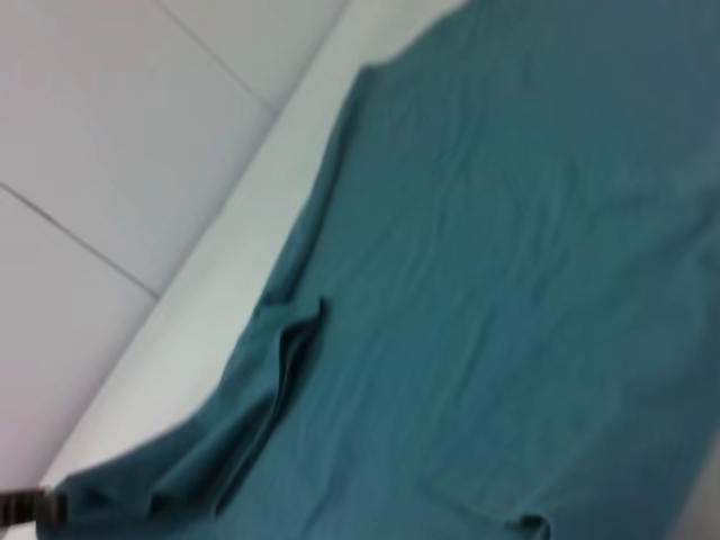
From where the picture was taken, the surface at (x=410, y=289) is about 0.481 m away.
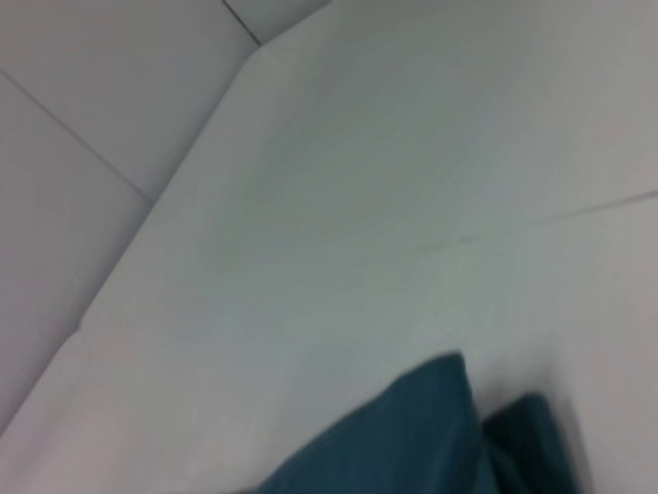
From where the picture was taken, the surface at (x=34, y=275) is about 0.797 m away.
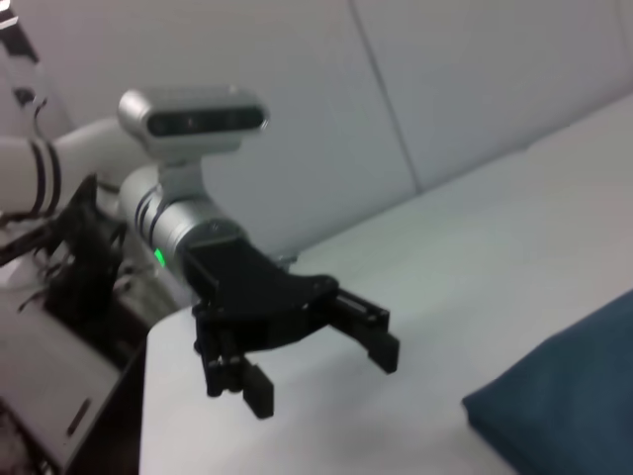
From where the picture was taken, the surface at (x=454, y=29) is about 0.827 m away.
